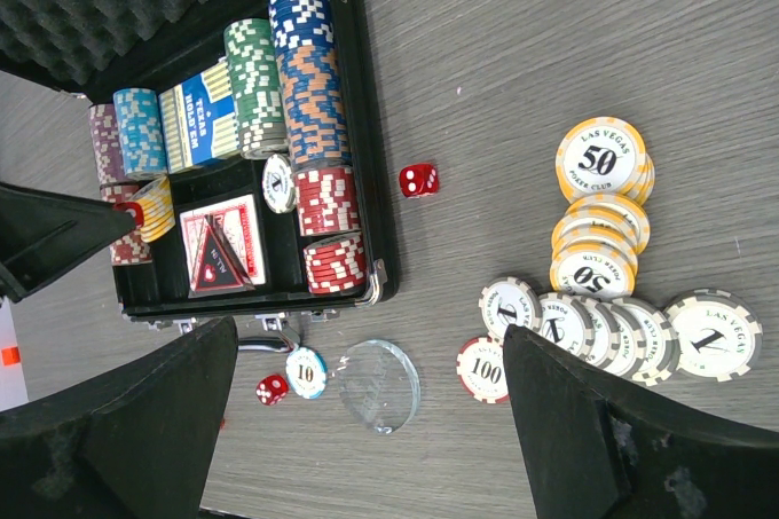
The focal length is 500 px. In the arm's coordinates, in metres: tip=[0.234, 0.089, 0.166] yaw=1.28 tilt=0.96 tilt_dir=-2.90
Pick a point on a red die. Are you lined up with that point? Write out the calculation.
Red die: at (418, 177)
Where the gripper would land if lowered straight down: (529, 287)
Gap right in the image ≈ -0.065 m
Gap up in the image ≈ 0.061 m
Image right, in the arm's axes = (cos(yaw), sin(yaw)) = (cos(1.28), sin(1.28)) = (0.287, 0.958)
Image up, in the arm's axes = (-sin(yaw), cos(yaw)) = (-0.958, 0.287)
Move = gap right × image right + gap up × image up = -0.065 × (0.287, 0.958) + 0.061 × (-0.958, 0.287) = (-0.077, -0.045) m
Target = tip + move = (0.234, 0.089) + (-0.077, -0.045) = (0.157, 0.044) m
Distance to move = √((-0.077)² + (-0.045)²) = 0.089 m
Lined up (within 0.02 m)? 0.089 ≥ 0.02, so no
